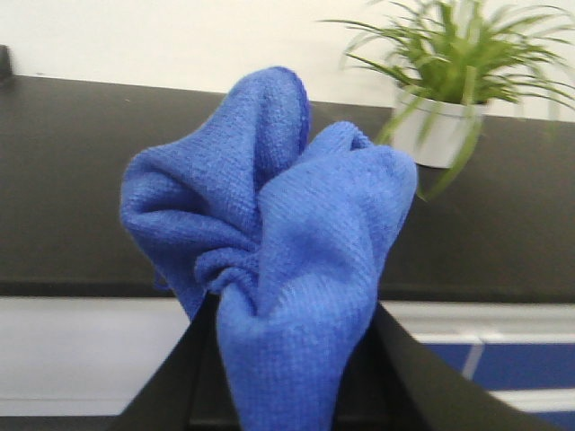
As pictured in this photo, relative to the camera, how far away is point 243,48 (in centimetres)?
110.0

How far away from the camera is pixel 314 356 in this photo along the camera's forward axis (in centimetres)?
7.8

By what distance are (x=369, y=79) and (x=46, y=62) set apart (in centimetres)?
79.5

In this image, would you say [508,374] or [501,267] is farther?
[508,374]

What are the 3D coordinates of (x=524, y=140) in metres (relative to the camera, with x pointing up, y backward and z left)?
(0.144, -1.082, -0.573)

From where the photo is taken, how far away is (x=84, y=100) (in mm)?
968

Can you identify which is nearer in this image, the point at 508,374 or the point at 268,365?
the point at 268,365

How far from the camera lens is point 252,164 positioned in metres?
0.107

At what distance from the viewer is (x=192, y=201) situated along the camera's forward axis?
10.9 centimetres

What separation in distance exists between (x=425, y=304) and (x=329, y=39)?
783 mm

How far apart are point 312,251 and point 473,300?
52.7 cm

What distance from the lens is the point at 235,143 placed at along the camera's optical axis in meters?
0.106

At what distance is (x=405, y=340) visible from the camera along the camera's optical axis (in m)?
0.086

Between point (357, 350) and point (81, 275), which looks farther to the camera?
point (81, 275)

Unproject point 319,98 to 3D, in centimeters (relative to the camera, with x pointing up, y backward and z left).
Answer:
(27.3, -119.2, -8.8)

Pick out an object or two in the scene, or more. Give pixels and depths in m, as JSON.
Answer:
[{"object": "blue cloth", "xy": [269, 243], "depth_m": 0.091}, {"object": "white pot", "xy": [434, 137], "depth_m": 0.829}]

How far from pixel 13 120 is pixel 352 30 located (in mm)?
777

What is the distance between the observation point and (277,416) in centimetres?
7.7
